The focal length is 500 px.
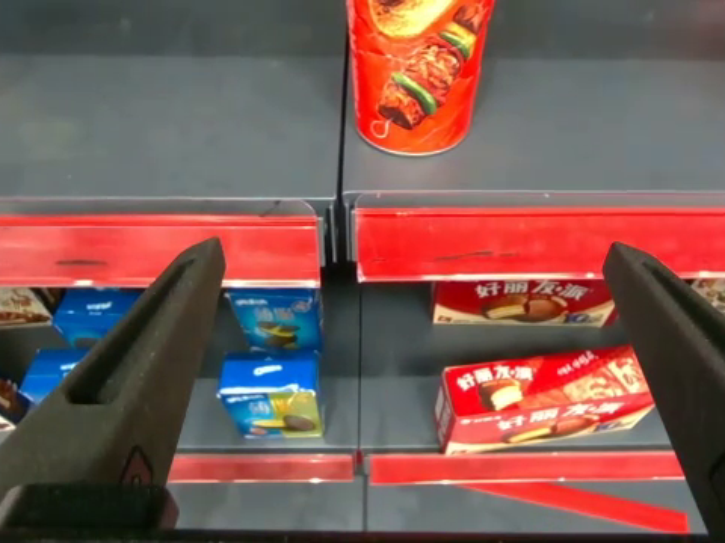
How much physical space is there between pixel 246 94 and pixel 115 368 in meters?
0.25

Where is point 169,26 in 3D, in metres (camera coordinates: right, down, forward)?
(-0.134, -0.171, 0.348)

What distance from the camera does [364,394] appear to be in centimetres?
55.2

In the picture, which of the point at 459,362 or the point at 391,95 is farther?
the point at 459,362

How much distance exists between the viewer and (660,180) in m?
0.24

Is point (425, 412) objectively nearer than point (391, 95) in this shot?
No

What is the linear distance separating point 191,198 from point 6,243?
0.315 feet

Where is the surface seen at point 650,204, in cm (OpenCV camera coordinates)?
(14.6, -3.4, 24.3)

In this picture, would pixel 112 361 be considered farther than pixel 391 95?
No

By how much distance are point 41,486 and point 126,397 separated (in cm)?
1.7

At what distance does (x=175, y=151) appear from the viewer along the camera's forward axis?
0.27 metres

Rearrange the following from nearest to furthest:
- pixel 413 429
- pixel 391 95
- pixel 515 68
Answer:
pixel 391 95, pixel 515 68, pixel 413 429

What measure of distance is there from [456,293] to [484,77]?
11.77 inches

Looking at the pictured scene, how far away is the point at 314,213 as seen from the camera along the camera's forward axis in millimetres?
248

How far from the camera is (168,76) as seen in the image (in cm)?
31.2

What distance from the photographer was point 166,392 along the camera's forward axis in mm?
91

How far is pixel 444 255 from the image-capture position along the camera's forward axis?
9.74 inches

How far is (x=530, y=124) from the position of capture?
0.890ft

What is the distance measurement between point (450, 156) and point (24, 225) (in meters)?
0.22

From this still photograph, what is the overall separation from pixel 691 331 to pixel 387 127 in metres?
0.18

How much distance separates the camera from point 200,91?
0.990ft

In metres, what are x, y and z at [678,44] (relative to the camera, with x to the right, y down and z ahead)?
(0.209, -0.150, 0.314)

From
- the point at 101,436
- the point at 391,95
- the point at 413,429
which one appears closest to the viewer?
the point at 101,436
